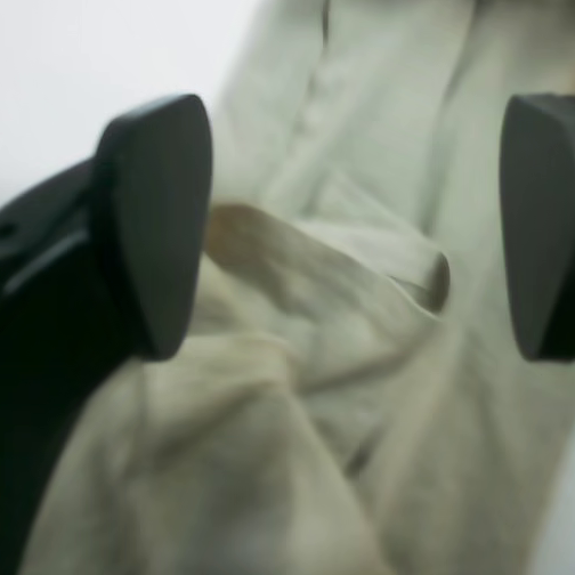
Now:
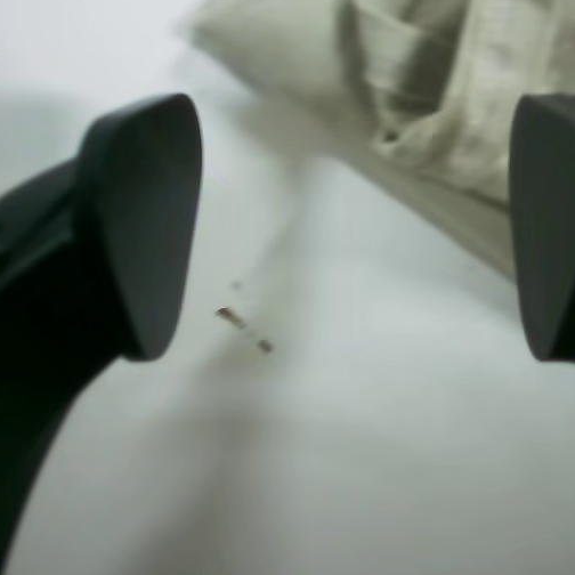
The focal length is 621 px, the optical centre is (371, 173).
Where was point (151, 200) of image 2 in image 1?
on the gripper
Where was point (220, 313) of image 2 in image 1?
out of view
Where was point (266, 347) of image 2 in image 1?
out of view
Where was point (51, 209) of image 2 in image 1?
on the gripper
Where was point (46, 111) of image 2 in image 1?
out of view
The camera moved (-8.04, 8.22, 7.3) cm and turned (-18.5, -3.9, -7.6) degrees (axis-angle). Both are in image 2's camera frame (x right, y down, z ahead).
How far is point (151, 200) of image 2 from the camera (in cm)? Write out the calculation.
Same point in image 1: it moves with the camera, so can't triangulate
Depth ≈ 9.3 cm
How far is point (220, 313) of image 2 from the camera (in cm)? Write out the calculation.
Same point in image 1: out of view, so can't triangulate
Depth ≈ 20.7 cm
